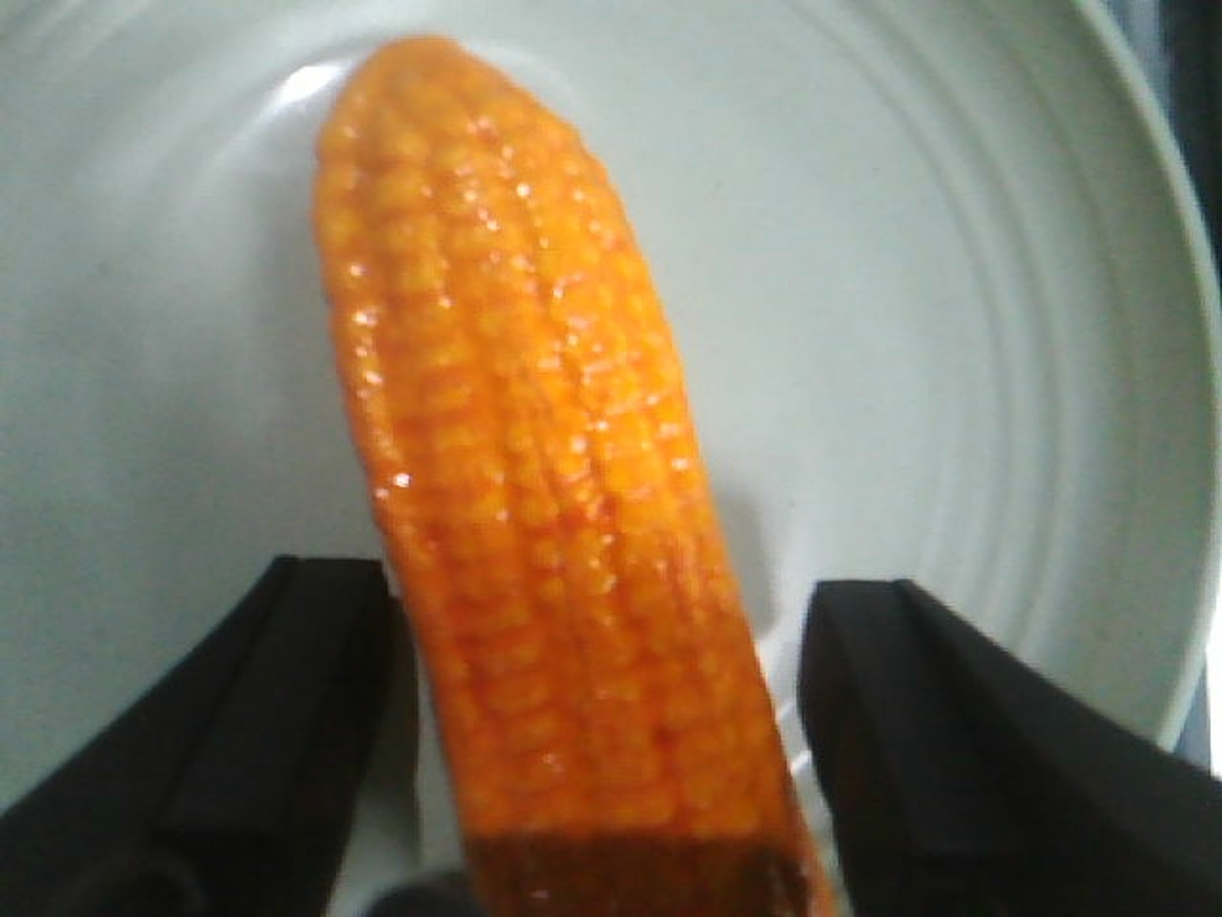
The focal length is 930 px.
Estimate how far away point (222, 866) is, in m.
0.07
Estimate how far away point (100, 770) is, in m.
0.08
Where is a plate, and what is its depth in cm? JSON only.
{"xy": [913, 214], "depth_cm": 14.9}
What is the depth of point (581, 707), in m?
0.10
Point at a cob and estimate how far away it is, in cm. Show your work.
Location: (510, 373)
Edge pixels: (385, 540), (698, 453)
Size in the image = √((698 − 385)² + (540 − 453)²) = 325 px
True size ≈ 3.6 cm
Depth = focal length × true size / size in the image = 930 × 3.6 / 325 = 10.3 cm
